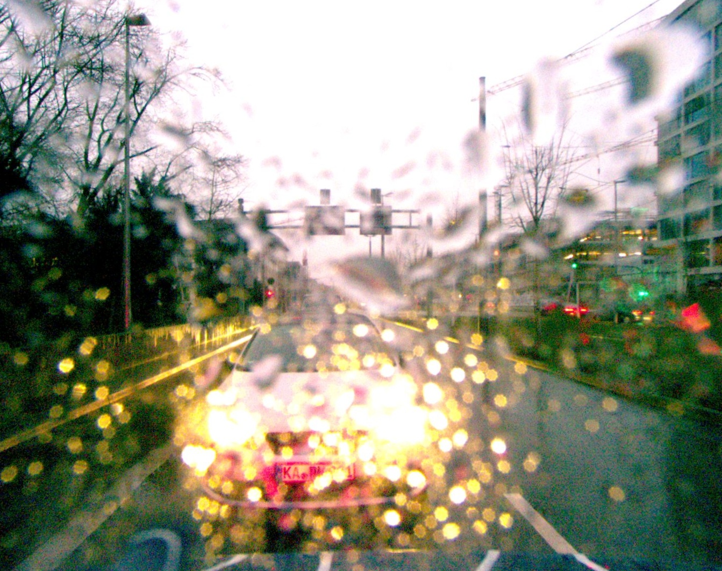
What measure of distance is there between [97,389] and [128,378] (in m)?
1.48

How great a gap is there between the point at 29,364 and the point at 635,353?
14.0 m

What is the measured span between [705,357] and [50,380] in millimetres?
14328

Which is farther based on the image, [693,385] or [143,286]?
[143,286]

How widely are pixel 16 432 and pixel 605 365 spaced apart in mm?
11128

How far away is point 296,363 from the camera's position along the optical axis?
6327 mm

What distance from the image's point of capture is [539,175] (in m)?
14.3

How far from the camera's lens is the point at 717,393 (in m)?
8.06

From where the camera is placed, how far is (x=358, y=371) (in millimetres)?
5616

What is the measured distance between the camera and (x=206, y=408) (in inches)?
302

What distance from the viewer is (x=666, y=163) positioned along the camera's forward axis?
201 feet

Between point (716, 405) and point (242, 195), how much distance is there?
2837cm

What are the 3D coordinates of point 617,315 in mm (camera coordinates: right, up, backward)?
(15150, -1817, -30310)

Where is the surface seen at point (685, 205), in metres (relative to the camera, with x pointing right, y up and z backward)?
(36.03, 8.74, -57.88)

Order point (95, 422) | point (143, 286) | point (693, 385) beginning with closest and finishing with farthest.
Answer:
point (95, 422), point (693, 385), point (143, 286)

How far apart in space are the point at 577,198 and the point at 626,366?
515cm

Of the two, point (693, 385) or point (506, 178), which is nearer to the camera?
point (693, 385)

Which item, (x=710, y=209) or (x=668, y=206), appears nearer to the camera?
(x=710, y=209)

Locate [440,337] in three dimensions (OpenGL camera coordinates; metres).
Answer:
(3.11, -2.12, -19.93)

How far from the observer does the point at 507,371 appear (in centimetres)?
1104

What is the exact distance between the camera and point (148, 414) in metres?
7.36

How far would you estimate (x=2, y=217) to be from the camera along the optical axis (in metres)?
9.67

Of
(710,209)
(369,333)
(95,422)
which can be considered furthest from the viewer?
(710,209)
